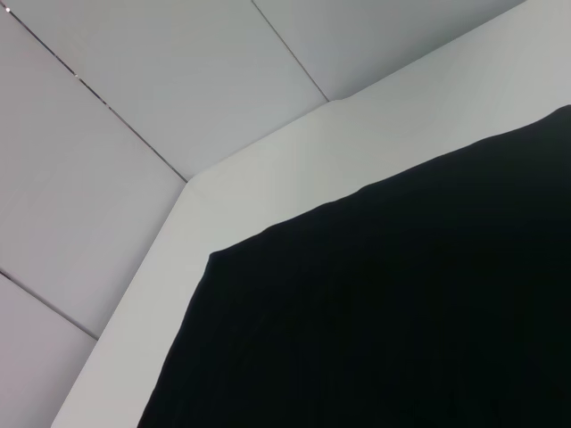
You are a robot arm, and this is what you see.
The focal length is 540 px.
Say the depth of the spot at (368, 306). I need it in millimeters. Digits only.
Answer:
524
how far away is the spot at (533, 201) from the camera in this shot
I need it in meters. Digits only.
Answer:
0.478
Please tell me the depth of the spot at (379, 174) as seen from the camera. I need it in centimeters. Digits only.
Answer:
68.1
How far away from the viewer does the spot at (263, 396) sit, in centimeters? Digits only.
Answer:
54.1
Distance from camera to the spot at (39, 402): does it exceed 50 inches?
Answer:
No.
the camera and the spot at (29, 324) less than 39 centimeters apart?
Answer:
No.
